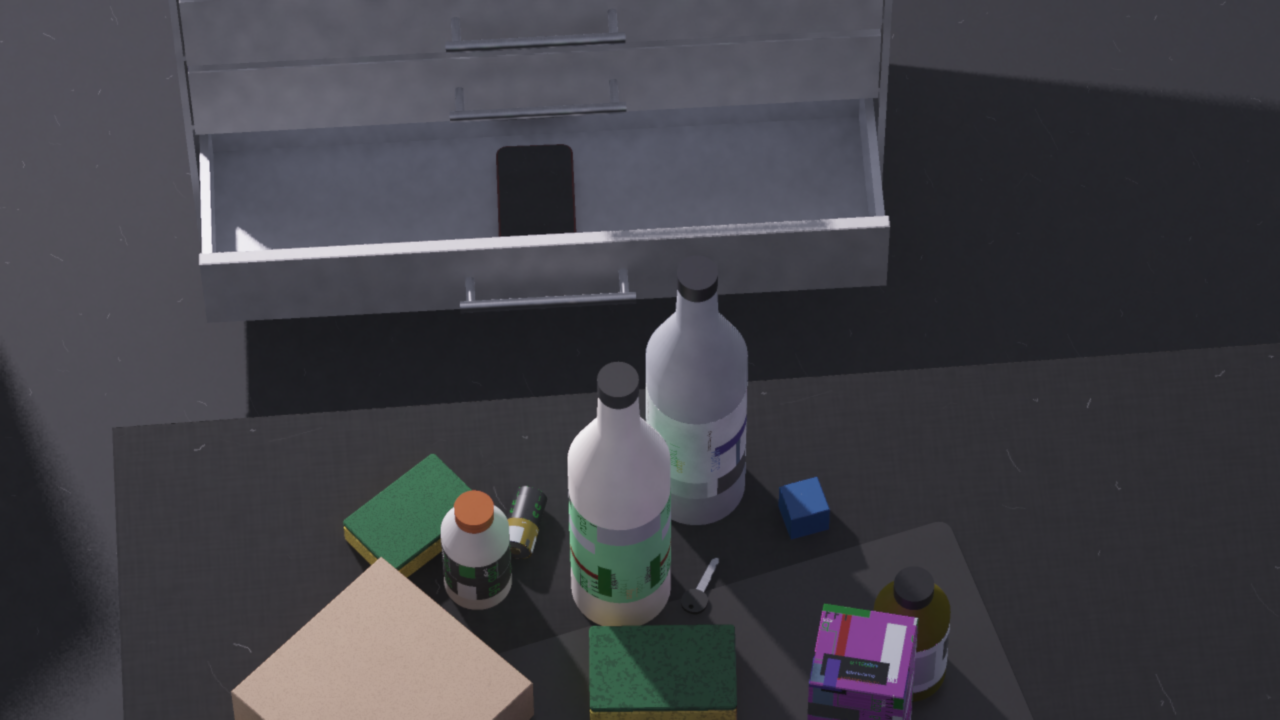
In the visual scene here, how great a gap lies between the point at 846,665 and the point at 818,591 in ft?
0.86

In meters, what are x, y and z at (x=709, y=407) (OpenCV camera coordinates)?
(0.052, 0.035, 4.286)

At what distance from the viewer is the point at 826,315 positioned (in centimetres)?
543.5

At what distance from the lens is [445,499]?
441.4cm

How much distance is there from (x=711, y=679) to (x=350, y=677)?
0.888ft

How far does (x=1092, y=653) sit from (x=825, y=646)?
306 millimetres

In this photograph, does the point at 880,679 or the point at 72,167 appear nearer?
the point at 880,679

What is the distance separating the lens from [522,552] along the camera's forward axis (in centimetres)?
440.6

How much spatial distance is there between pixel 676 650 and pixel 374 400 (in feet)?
3.63

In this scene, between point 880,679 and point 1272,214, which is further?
point 1272,214

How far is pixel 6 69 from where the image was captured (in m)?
5.59

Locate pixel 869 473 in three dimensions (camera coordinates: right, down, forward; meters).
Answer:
(0.178, 0.088, 4.455)

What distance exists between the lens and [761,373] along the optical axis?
5.40 metres

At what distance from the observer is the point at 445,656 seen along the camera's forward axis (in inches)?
169.79

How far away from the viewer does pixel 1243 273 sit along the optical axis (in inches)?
214.85

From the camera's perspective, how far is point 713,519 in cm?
442.9

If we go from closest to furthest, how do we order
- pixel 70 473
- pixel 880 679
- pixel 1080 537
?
pixel 880 679
pixel 1080 537
pixel 70 473
